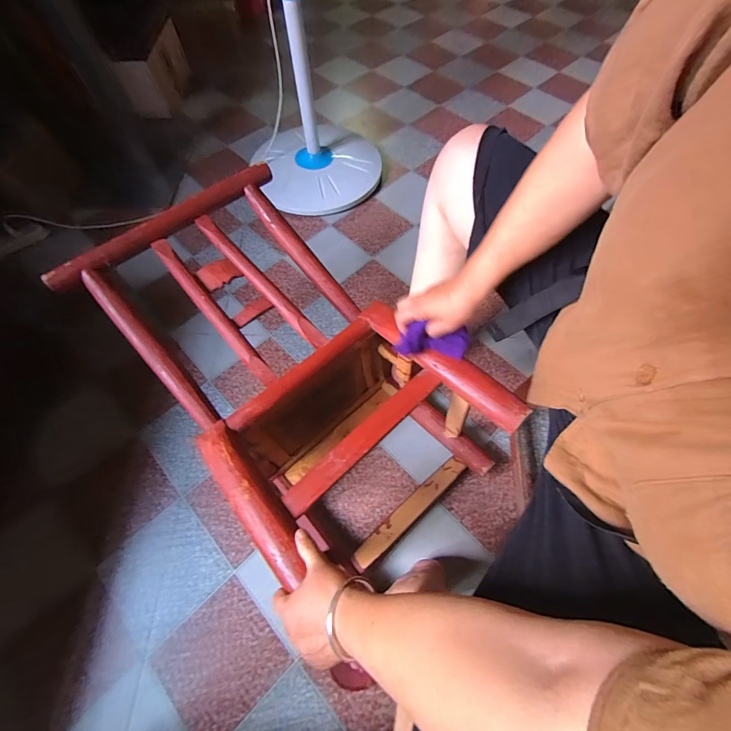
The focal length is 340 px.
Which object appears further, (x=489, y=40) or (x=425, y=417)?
(x=489, y=40)

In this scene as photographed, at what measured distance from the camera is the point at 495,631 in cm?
21.0

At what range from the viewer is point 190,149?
1.230 metres

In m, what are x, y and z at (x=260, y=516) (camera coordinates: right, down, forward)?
(-0.130, 0.188, 0.425)

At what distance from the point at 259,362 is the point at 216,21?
5.501 ft

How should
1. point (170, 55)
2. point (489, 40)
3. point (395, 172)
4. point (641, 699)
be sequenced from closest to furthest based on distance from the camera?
point (641, 699), point (395, 172), point (170, 55), point (489, 40)

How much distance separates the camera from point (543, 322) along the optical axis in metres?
0.435

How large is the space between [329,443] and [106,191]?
3.861ft

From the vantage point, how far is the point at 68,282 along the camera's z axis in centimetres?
55.8

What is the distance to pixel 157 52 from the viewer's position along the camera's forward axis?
1.320m

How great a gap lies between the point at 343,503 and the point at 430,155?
1180mm

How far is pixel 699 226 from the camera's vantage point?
16.3cm

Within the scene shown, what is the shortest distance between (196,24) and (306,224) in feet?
3.513

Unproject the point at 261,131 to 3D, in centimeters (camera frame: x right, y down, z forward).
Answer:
(-38.2, -86.1, 125.9)

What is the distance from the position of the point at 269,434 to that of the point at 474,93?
153.3 cm

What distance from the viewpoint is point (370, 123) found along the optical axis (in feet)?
4.275

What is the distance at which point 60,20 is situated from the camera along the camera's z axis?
113.5cm

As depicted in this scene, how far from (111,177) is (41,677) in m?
1.326

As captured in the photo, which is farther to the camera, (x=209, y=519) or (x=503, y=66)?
(x=503, y=66)

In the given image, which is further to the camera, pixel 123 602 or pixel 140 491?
pixel 140 491

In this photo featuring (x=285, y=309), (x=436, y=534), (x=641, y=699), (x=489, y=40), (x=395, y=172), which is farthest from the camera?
(x=489, y=40)

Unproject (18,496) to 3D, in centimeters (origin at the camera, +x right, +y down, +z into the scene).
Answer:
(-67.2, 25.5, 66.4)

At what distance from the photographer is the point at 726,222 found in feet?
0.501
